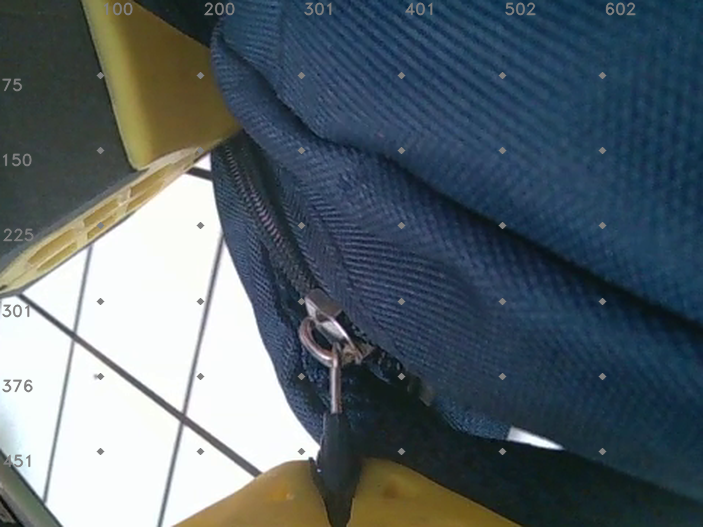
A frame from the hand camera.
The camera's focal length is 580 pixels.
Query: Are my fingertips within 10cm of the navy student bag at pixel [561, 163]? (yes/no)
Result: yes
